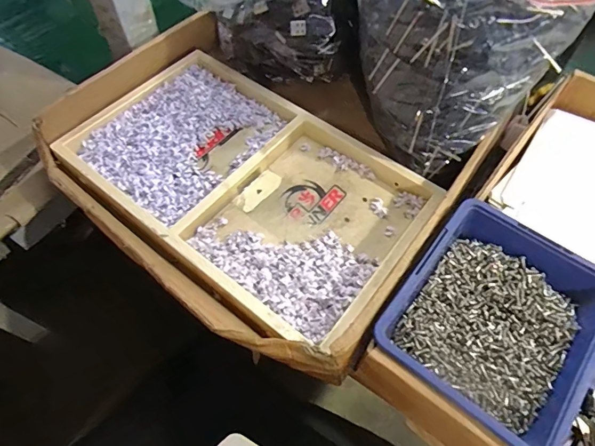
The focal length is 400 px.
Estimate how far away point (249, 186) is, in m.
0.361
